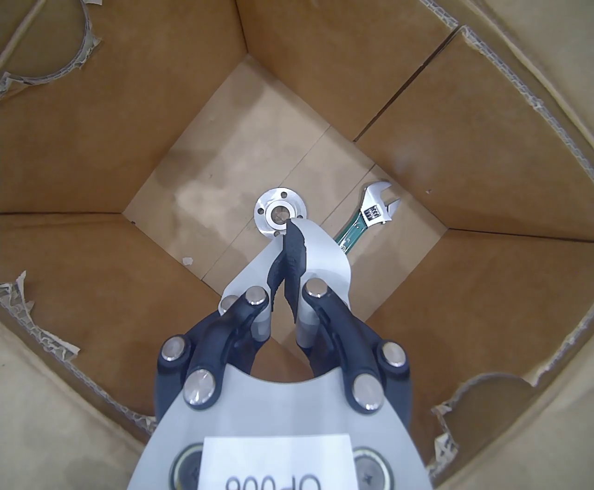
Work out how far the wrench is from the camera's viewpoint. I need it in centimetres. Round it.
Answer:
23 centimetres
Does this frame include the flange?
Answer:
yes
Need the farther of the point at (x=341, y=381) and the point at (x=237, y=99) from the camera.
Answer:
the point at (x=237, y=99)
